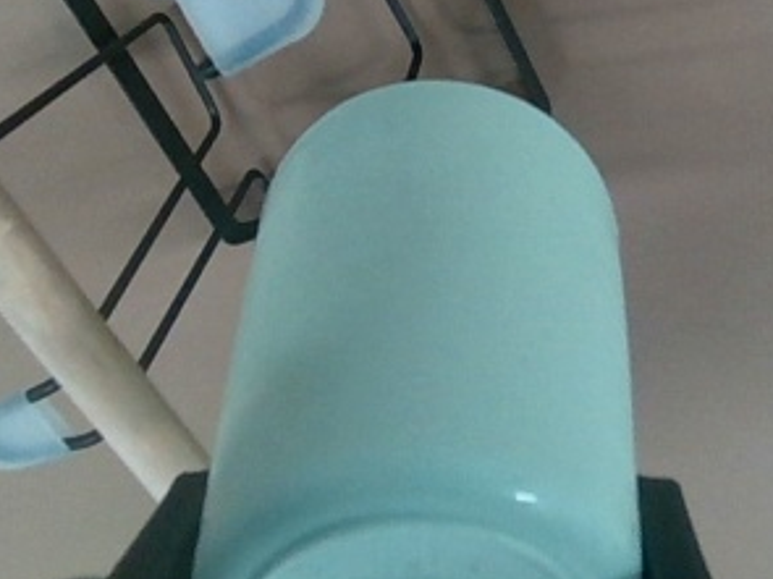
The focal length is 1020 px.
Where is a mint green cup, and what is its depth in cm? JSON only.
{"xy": [417, 569], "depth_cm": 12.1}
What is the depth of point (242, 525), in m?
0.123
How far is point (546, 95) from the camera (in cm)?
34.4
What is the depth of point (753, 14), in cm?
32.7
